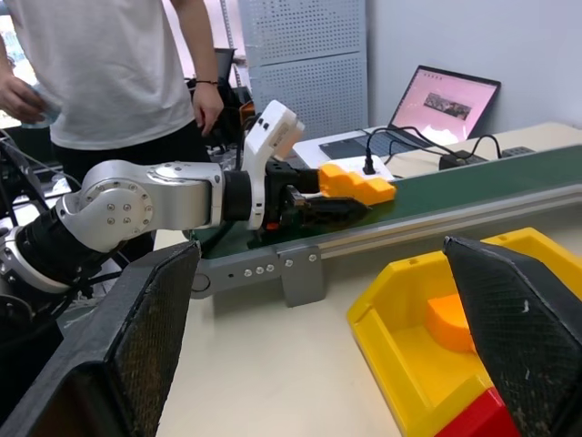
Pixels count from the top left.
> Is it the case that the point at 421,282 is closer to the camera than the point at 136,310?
no
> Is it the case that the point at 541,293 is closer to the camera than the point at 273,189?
yes
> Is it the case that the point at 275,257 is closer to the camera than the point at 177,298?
no
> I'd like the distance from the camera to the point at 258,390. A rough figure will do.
The depth is 298 mm.
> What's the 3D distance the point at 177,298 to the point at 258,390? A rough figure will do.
247 mm
